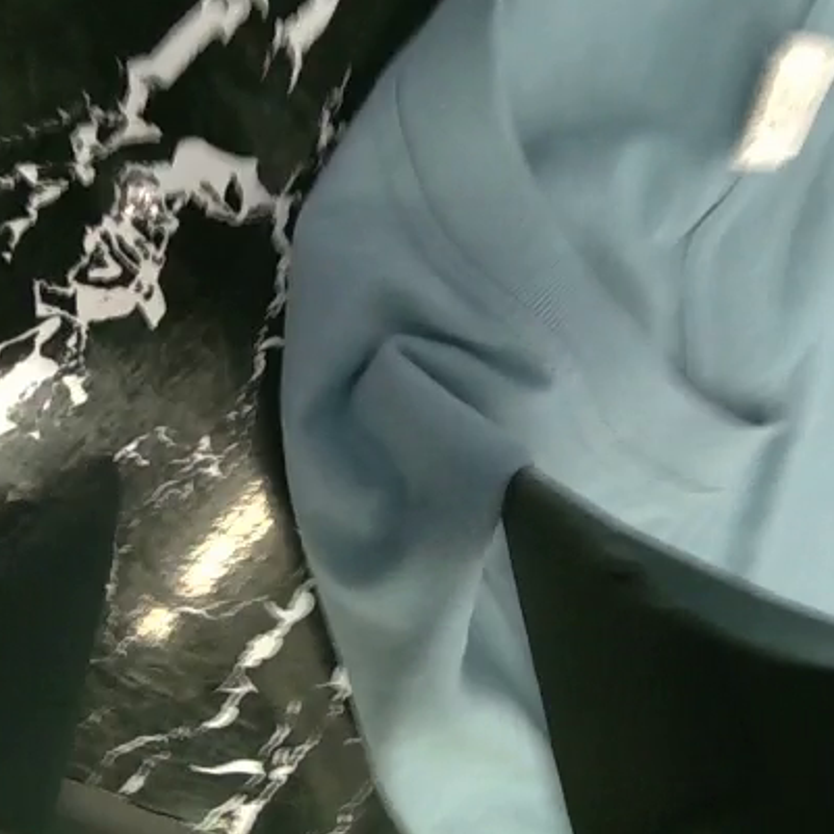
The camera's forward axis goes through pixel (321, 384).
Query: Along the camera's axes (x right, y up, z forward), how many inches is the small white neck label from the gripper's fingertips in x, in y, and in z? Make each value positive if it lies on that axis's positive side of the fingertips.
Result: (5.3, 4.1, 2.8)
